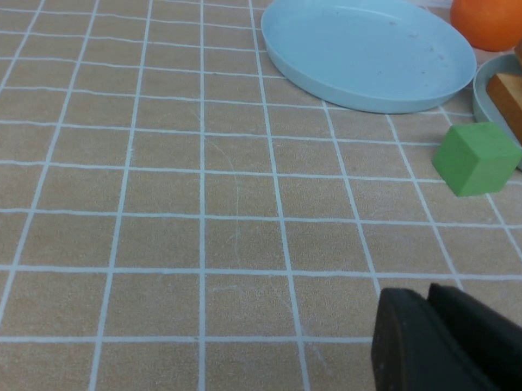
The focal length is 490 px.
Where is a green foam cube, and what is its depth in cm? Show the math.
Location: (476, 157)
Opposite edges: (448, 130), (503, 187)
Apparent size = √((503 − 448)² + (187 − 130)²) = 79 px
Physical size ≈ 5.3 cm
Depth = focal length × physical size ÷ apparent size = 490 × 5.3 ÷ 79 = 32.9 cm
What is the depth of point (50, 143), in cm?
32.5
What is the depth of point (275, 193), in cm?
31.4
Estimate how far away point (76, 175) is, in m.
0.31
